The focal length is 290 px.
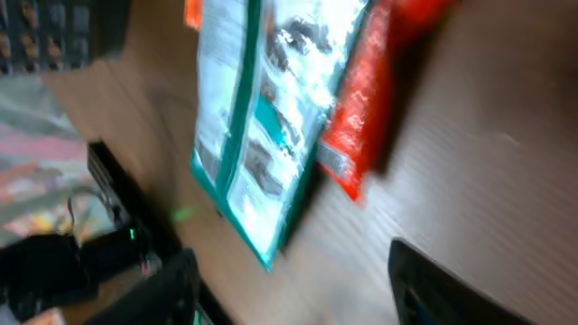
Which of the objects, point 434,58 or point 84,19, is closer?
point 434,58

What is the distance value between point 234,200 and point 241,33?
5.41 inches

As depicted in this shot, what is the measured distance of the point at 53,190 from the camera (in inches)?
36.68

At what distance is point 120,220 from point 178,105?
0.736 feet

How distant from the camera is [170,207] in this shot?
0.389 metres

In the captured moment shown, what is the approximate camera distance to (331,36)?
0.136 m

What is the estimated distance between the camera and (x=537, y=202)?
14.0 cm

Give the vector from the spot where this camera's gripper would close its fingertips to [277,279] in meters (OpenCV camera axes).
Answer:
(-0.008, 0.078, 0.184)

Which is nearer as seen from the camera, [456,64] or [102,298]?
[456,64]

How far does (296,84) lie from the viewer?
160mm

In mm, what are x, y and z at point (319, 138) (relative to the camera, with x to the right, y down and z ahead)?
(19, -13, 169)

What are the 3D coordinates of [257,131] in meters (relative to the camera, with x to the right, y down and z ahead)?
(-0.020, -0.020, 0.202)

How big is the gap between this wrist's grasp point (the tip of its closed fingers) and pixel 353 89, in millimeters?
92

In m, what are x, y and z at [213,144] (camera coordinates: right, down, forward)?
(-0.063, -0.014, 0.255)

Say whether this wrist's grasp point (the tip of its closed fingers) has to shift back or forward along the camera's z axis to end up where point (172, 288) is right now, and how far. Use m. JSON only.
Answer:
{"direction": "back", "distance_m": 0.018}

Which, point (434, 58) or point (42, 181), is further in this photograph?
point (42, 181)

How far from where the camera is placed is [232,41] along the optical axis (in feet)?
0.642

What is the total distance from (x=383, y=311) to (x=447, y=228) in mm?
84

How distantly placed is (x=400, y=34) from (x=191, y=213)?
1.009 ft

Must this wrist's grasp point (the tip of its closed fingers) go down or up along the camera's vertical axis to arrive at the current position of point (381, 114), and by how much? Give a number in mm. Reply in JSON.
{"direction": "up", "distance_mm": 59}

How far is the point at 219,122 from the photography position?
0.785ft

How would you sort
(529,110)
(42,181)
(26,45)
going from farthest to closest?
(42,181)
(26,45)
(529,110)

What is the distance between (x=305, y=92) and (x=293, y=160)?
0.045 m

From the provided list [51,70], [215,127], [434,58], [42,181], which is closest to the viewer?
[434,58]

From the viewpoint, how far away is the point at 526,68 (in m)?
0.132

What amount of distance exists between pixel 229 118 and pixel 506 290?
0.204m

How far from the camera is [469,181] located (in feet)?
0.513
